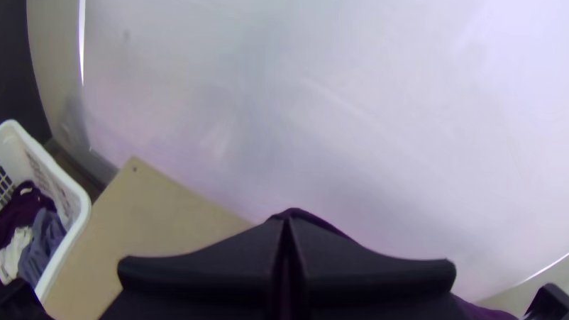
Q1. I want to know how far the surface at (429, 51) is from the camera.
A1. 28.1 centimetres.

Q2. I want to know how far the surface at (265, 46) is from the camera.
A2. 35.1 centimetres.

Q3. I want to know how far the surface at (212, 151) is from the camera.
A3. 53.9 centimetres.

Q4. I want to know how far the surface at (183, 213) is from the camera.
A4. 40.5 centimetres.

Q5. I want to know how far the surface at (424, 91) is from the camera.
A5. 32.3 centimetres.

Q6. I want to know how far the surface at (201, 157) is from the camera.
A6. 56.4 centimetres.

